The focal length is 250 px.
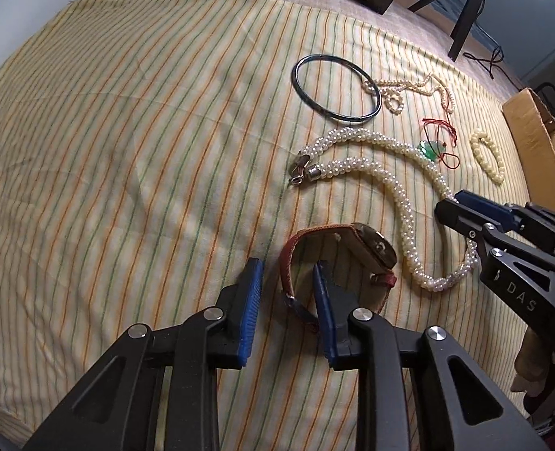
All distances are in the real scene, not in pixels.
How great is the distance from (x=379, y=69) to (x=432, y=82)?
0.242 ft

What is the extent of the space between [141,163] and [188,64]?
79 millimetres

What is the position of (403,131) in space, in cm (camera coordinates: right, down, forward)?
(9.5, -7.0, 16.3)

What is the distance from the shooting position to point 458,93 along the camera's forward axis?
0.655ft

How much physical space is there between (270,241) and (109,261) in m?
0.09

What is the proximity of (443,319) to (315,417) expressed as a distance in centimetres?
10.4

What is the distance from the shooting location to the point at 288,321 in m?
0.12

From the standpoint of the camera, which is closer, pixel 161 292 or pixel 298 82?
pixel 161 292

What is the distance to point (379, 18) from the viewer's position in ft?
0.70

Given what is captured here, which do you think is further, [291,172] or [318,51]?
[318,51]

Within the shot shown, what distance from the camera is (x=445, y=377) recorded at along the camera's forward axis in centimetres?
4.6

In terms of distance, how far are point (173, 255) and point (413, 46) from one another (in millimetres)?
310

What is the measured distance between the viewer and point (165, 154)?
122mm

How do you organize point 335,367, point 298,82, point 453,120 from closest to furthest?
point 335,367, point 298,82, point 453,120

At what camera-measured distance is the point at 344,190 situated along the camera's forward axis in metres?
0.14

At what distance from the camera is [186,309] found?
11.0cm

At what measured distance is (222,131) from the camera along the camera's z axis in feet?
0.43

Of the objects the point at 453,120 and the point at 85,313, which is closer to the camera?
the point at 85,313

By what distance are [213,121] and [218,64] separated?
5.1 cm

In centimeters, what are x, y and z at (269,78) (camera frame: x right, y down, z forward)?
(-0.6, -9.9, 14.8)

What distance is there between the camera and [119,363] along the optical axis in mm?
55

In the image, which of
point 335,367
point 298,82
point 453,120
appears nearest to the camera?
point 335,367

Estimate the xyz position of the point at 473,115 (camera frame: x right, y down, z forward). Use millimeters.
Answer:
(224, -120, 199)
